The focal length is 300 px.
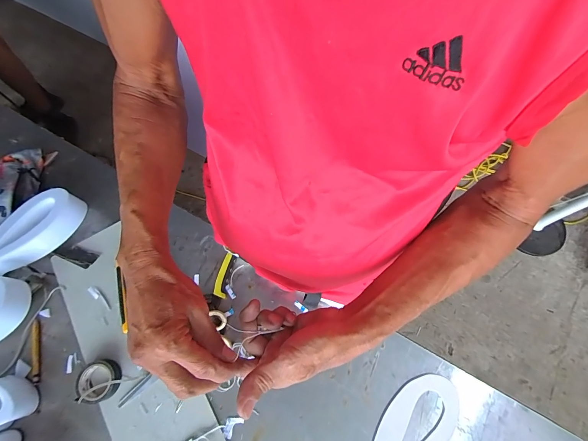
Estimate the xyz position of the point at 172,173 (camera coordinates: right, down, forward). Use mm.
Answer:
(-145, -56, 351)

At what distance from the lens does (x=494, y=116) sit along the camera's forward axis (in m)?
0.178

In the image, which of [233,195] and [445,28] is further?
[233,195]

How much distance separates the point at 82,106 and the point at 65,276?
145.5 cm

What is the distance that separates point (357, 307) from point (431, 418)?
0.269m

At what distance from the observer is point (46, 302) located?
490 mm

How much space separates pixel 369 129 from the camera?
20.7 centimetres

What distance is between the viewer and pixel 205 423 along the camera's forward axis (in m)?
0.426

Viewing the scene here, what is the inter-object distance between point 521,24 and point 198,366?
31.1 cm

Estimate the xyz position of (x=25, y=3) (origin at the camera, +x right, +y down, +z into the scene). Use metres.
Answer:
(-1.611, -1.299, 1.769)

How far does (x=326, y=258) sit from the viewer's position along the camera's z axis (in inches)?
11.95

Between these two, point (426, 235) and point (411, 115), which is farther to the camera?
point (426, 235)

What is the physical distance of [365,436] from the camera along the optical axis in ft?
1.390

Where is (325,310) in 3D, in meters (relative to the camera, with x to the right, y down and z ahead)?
(0.034, 0.097, 0.318)

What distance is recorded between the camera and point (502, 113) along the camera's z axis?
17.4 centimetres

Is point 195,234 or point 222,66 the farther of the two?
point 195,234

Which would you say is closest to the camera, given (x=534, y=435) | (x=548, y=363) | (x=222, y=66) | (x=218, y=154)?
(x=222, y=66)

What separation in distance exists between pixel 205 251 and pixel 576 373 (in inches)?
57.81

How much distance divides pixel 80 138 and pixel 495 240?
1.784 m

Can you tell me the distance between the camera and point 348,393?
445 millimetres

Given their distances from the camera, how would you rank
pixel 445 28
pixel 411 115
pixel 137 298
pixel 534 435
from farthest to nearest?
pixel 534 435 > pixel 137 298 > pixel 411 115 > pixel 445 28

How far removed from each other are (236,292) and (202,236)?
0.120 metres

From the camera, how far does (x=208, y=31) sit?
0.667 feet
